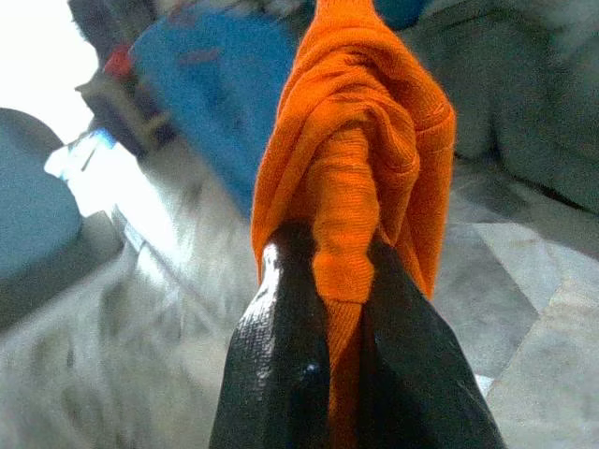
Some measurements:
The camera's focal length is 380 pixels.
Q1. depth check: point (349, 229) vs point (35, 229), which is farther
A1. point (35, 229)

Q2. Which one is closer up, point (521, 431) or point (90, 408)?
A2. point (521, 431)

Q3. Relative to the camera, is point (284, 167) farther off than point (586, 195)? Reply YES or NO.
A3. NO

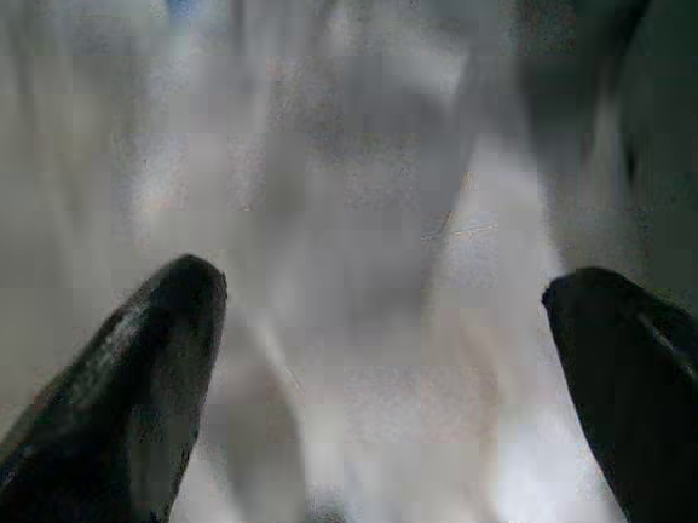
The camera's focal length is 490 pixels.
Q4. depth check: point (184, 311) vs point (425, 417), which is farther
A4. point (425, 417)

Q5. Which one is closer up, point (217, 99) or point (578, 327)?
A5. point (578, 327)

Q6. Relative to the camera, is point (385, 16) farther off than point (149, 288)? Reply YES or NO.
A6. YES

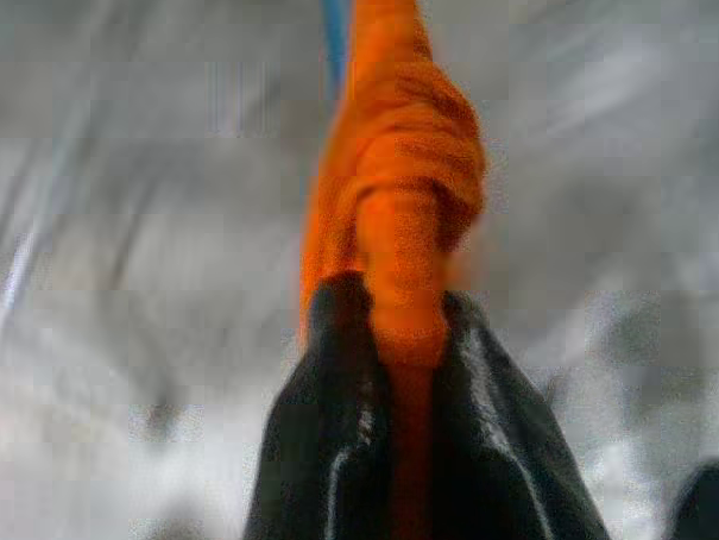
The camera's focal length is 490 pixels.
Q7. depth check: point (638, 415) vs point (48, 56), which is farther
A7. point (48, 56)

Q8. Which one is closer up, point (428, 212) or point (593, 481)?
A8. point (428, 212)

